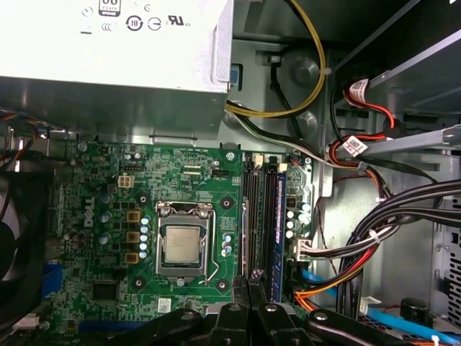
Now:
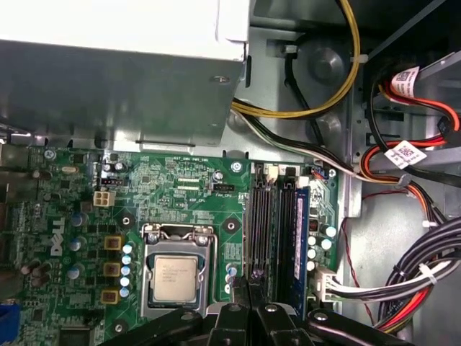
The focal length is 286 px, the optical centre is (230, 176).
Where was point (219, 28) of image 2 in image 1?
[212, 74]
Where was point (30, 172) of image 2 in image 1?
[68, 161]
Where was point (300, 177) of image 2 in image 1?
[280, 164]
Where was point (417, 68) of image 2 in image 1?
[367, 79]
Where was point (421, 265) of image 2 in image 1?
[370, 230]
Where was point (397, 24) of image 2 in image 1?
[360, 39]
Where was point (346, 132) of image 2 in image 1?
[321, 127]
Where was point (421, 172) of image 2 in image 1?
[369, 159]
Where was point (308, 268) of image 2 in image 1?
[287, 236]
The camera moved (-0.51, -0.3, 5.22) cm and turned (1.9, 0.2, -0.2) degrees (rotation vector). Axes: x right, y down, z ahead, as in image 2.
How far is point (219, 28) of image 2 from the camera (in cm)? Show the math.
In image 1: (212, 74)
Lens distortion: small
Without the rotation = (212, 74) rotated by (-1.9, -0.2, 0.2) degrees = (212, 84)
Shift in y = 84 − 28 = 56 px
Pixels from centre = 84 − 176 = -92 px
Depth = (focal length × move down − pixels from centre × move ahead) ÷ shift = (286 × (-0.3) − (-92) × 5.22) ÷ 56 = (-85.8 − (-480.24)) ÷ 56 = 394.44 ÷ 56 = 7.0 cm
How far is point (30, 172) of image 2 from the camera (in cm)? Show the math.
In image 1: (68, 161)
Lens distortion: small
Without the rotation = (68, 161) rotated by (-1.9, -0.2, 0.2) degrees = (67, 170)
Shift in x = 67 − 30 = 37 px
Pixels from centre = 67 − 230 = -163 px
Depth = (focal length × move right − pixels from centre × move ahead) ÷ shift = (286 × (-0.51) − (-163) × 5.22) ÷ 37 = (-145.86 − (-850.86)) ÷ 37 = 705 ÷ 37 = 19.1 cm
